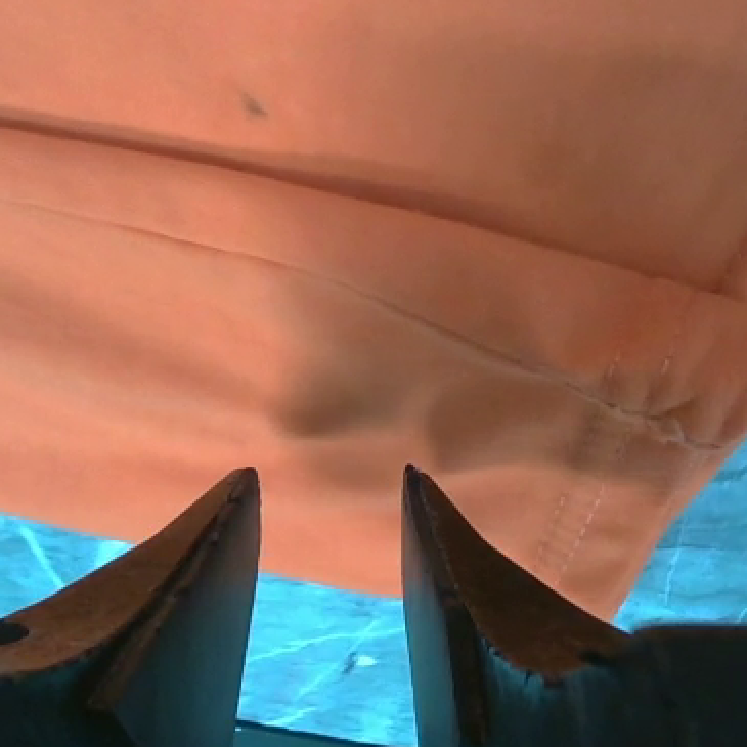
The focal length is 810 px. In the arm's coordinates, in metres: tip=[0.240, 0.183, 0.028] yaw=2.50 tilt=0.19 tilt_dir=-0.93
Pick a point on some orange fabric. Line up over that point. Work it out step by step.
Orange fabric: pixel (91, 207)
Where the gripper would land: (340, 436)
Offset right in the image: about -0.039 m
Offset up in the image: about 0.050 m
Image right, in the arm's axes = (cos(yaw), sin(yaw)) = (cos(2.50), sin(2.50)) = (-0.801, 0.598)
Image up, in the arm's axes = (-sin(yaw), cos(yaw)) = (-0.598, -0.801)
Move = offset right * image right + offset up * image up = -0.039 * (-0.801, 0.598) + 0.050 * (-0.598, -0.801) = (0.001, -0.063) m
Goal = tip + move = (0.240, 0.183) + (0.001, -0.063) = (0.241, 0.120) m
Length of the move = sqrt(0.001^2 + (-0.063)^2) = 0.063 m
Lined up already (within 0.02 m)? 0.063 >= 0.02, so no
